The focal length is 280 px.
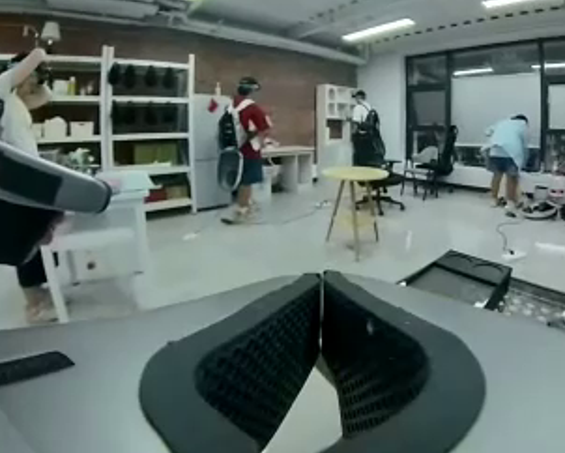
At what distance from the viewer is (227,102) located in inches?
137.99

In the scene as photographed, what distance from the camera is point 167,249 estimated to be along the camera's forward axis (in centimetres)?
271.2

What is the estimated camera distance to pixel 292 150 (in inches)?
170.89

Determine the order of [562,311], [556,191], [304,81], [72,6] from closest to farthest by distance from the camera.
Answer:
[562,311] < [72,6] < [556,191] < [304,81]

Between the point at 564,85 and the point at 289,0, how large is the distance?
4.324 m

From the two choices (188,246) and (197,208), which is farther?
(197,208)

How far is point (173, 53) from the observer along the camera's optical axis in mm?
3349

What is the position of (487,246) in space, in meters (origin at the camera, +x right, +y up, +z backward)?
(1.861, -0.286, -2.286)

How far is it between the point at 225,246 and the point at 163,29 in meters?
3.059

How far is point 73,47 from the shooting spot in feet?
8.969

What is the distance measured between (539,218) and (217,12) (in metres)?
5.199

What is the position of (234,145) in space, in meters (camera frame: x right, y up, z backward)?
(-0.522, 0.844, -2.922)

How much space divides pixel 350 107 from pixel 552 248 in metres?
4.353

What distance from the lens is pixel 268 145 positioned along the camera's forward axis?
428.6 centimetres

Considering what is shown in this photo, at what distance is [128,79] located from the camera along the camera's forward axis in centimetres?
268.0

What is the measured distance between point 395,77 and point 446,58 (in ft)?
3.536

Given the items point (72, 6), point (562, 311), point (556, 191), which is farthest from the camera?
point (556, 191)

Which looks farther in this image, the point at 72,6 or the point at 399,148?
the point at 399,148

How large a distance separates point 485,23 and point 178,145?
507.9 centimetres

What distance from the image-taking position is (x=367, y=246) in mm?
2640

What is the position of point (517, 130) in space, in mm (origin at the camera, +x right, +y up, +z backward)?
(3012, 1053, -2742)

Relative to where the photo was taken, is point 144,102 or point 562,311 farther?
point 144,102

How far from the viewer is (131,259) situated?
7.368 feet
